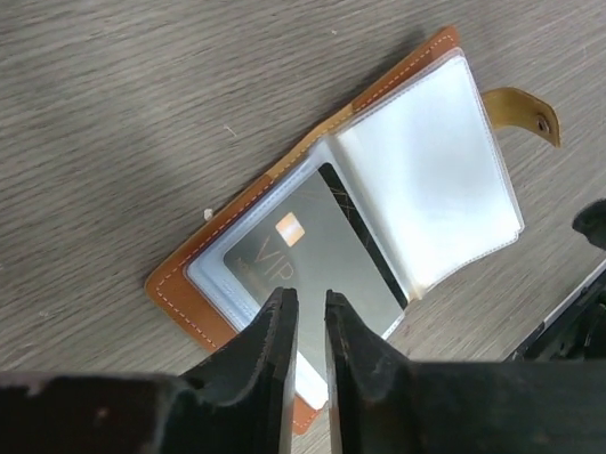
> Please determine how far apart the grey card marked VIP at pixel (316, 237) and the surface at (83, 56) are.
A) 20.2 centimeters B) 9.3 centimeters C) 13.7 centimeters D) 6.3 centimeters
B) 9.3 centimeters
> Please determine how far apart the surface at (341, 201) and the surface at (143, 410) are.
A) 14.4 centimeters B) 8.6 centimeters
A) 14.4 centimeters
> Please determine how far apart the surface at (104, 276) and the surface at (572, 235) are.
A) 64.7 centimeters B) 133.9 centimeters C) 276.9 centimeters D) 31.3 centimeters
D) 31.3 centimeters
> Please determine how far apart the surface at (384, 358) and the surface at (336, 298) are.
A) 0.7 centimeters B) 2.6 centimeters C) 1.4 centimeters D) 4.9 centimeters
D) 4.9 centimeters
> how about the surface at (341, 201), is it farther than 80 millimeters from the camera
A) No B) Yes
B) Yes
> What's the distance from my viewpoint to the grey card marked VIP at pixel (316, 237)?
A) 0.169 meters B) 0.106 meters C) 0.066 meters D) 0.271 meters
A) 0.169 meters
